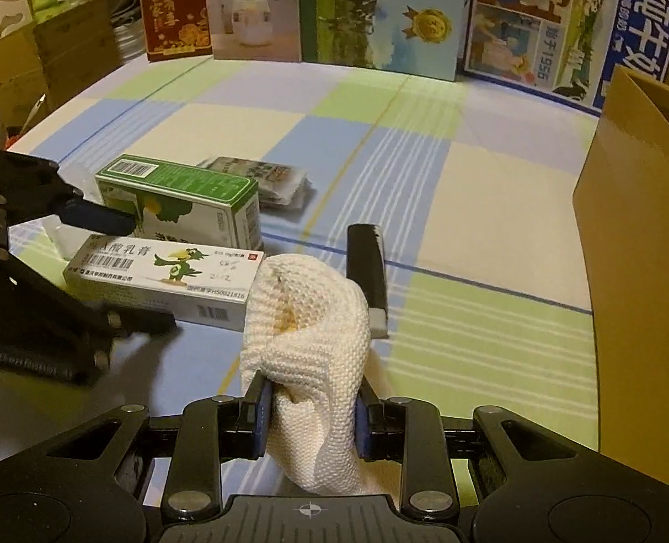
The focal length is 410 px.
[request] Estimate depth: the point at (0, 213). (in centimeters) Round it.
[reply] 15 cm
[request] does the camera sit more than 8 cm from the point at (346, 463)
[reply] yep
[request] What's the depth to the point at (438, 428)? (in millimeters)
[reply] 83 mm
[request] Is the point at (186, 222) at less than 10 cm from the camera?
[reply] nope
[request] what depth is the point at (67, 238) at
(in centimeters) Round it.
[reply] 28 cm
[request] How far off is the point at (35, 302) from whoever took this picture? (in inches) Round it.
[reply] 6 in
